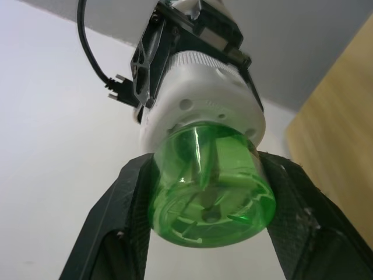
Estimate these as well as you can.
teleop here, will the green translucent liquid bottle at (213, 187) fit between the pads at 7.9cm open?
yes
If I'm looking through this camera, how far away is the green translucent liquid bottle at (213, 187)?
7.3cm
